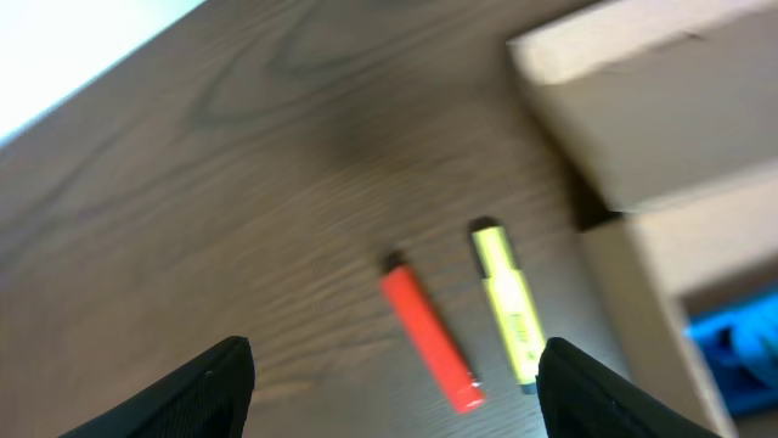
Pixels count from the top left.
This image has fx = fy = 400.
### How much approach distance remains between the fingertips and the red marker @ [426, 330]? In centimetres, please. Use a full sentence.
To be level with the red marker @ [426, 330], the gripper must still advance 13.1 cm.

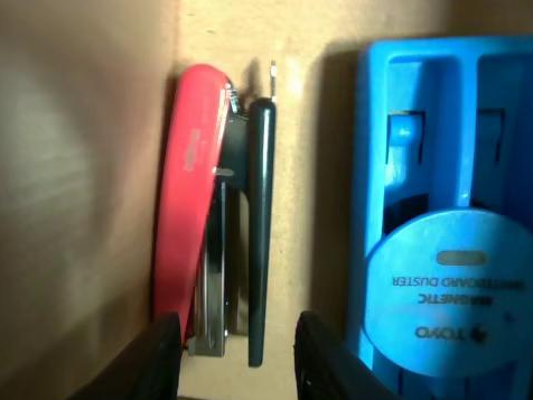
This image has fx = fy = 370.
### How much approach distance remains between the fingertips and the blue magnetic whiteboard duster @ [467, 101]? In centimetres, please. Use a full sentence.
To be level with the blue magnetic whiteboard duster @ [467, 101], the gripper must still advance 2.7 cm.

